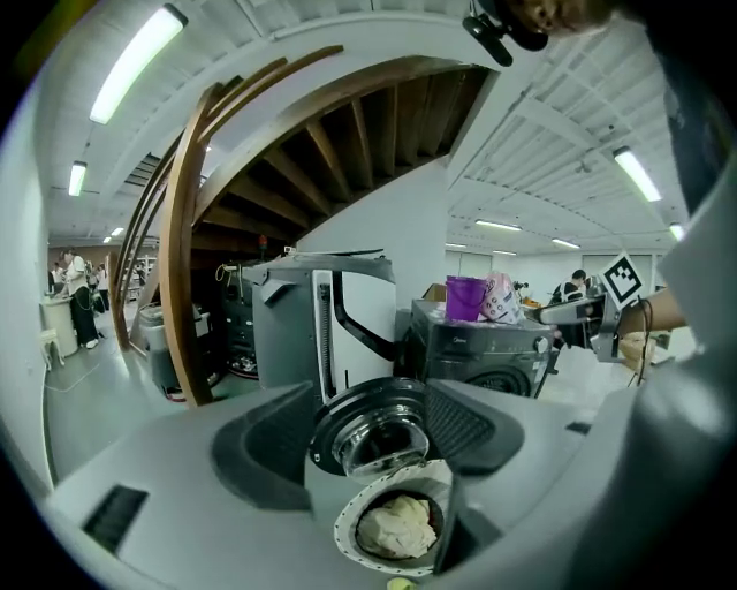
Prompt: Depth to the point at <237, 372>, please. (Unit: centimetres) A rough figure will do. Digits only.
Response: 129

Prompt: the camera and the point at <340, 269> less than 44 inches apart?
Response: yes

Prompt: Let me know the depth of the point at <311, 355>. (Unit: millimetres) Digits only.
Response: 677

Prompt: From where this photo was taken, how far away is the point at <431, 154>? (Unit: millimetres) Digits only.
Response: 1544

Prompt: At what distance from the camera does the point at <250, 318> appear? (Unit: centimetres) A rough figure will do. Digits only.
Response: 125

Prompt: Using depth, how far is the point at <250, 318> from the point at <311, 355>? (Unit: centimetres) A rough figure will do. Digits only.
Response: 93

